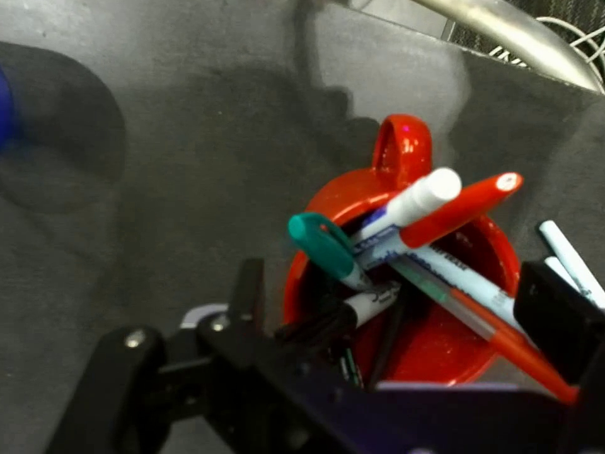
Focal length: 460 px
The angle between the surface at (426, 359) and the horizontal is 85 degrees.
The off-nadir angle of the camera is 17 degrees.
